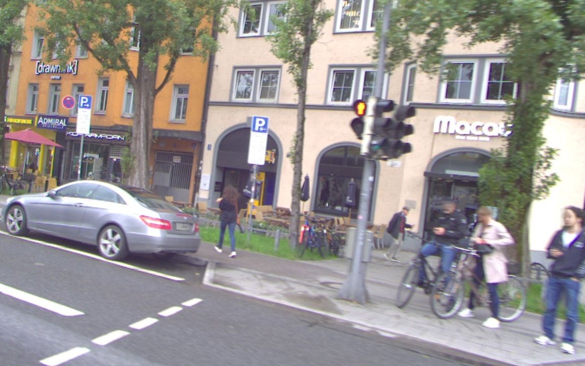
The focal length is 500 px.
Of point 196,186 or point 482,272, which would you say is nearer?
point 482,272

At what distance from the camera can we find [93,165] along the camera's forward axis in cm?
2717

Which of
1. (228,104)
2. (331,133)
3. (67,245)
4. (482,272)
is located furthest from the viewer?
(228,104)

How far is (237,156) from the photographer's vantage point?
23.2 meters

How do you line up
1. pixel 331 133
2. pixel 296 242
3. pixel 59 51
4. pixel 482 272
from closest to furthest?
pixel 482 272 < pixel 296 242 < pixel 59 51 < pixel 331 133

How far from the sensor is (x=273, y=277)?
364 inches

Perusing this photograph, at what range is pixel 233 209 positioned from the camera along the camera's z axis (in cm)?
1117

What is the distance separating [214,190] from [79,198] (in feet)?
46.7

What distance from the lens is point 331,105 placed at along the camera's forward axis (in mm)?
21238

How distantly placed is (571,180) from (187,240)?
45.4 ft

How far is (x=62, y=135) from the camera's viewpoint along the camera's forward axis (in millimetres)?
28284

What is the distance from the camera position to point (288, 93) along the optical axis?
73.0 ft

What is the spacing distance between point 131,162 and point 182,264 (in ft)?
24.3

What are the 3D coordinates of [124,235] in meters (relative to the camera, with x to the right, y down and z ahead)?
(-3.07, 0.92, 8.88)

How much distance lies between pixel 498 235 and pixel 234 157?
16575 mm

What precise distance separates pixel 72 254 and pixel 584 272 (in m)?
8.03

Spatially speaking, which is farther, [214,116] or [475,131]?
[214,116]

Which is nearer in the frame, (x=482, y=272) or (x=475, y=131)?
(x=482, y=272)

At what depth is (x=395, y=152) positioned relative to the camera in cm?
810

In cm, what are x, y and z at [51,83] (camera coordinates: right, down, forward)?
(-1466, -582, 2927)

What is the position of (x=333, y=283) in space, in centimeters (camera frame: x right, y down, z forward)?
(75, 181, 955)

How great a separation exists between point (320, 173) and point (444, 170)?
518 centimetres

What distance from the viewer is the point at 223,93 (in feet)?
78.0
